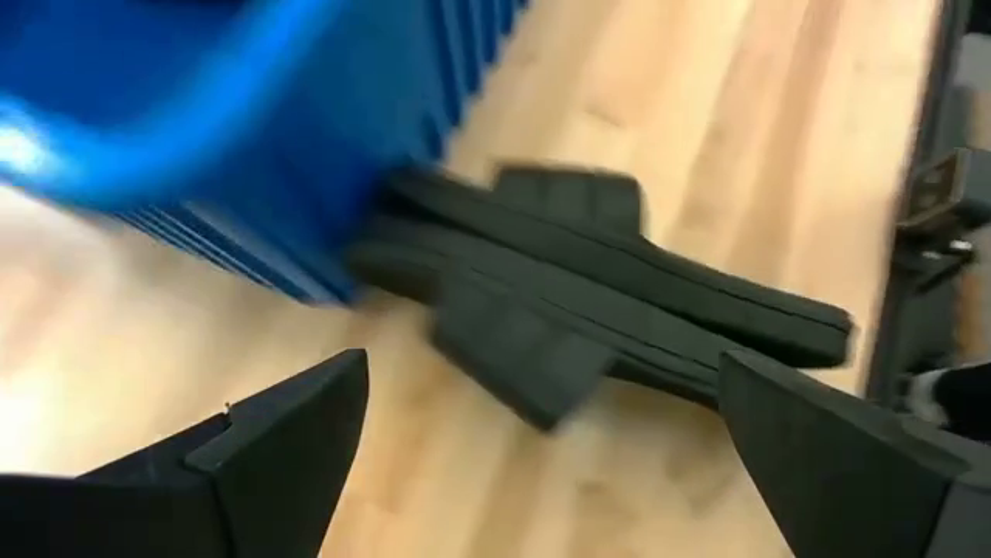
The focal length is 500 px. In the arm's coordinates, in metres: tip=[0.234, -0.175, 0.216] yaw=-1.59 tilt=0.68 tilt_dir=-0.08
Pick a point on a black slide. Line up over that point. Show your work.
Black slide: pixel (790, 326)
Going straight down, the gripper lands at: (511, 413)
Offset right in the picture ≈ 0.133 m
Offset up in the picture ≈ 0.041 m
Picture right, in the arm's axes = (cos(yaw), sin(yaw)) = (cos(-1.59), sin(-1.59)) = (-0.019, -1.000)
Picture up, in the arm's axes = (-sin(yaw), cos(yaw)) = (1.000, -0.019)
Move = offset right * picture right + offset up * picture up = 0.133 * (-0.019, -1.000) + 0.041 * (1.000, -0.019) = (0.038, -0.134) m
Target = tip + move = (0.234, -0.175) + (0.038, -0.134) = (0.272, -0.309) m
Length of the move = sqrt(0.038^2 + (-0.134)^2) = 0.139 m
Lined up before the move (within 0.02 m)? 0.139 >= 0.02, so no
